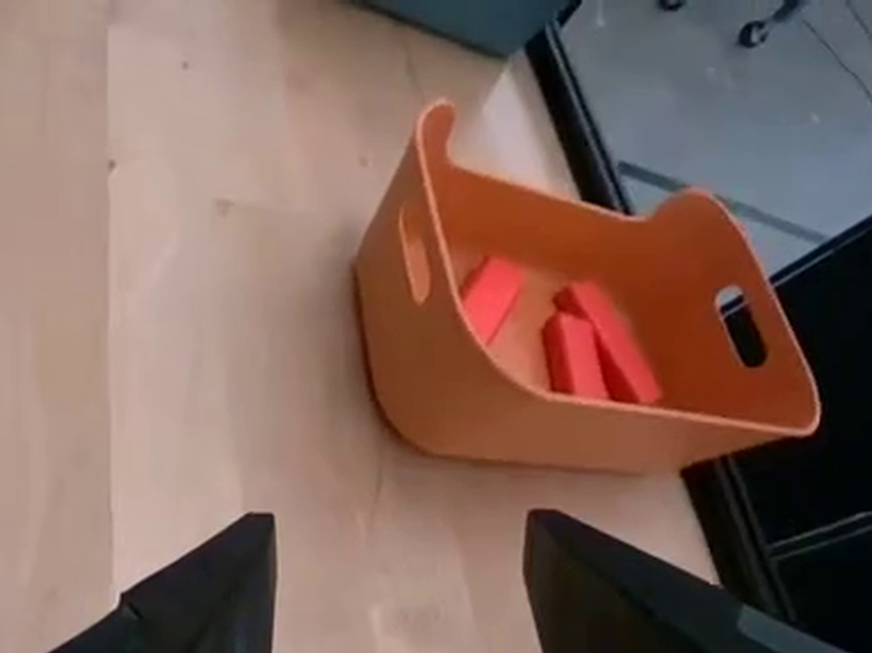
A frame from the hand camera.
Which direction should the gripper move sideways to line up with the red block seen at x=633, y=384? right
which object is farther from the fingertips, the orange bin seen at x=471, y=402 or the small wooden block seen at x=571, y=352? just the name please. small wooden block
